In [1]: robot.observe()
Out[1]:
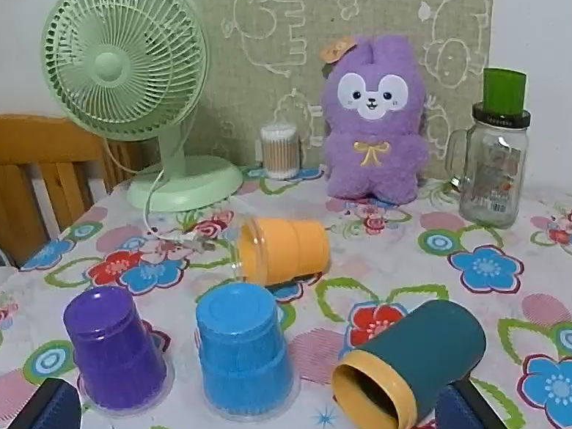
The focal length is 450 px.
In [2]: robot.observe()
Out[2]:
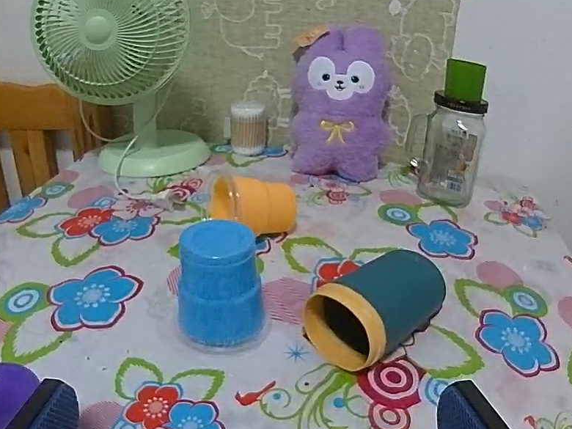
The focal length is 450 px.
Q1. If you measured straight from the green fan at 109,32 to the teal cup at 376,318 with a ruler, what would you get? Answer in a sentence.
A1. It comes to 43.6 cm.

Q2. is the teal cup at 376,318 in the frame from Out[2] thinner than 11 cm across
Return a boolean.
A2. true

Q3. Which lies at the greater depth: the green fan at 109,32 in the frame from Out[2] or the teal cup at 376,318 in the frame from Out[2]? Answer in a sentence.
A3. It would be the green fan.

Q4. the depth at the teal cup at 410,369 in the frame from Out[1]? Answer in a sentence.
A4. It's about 26.3 cm away.

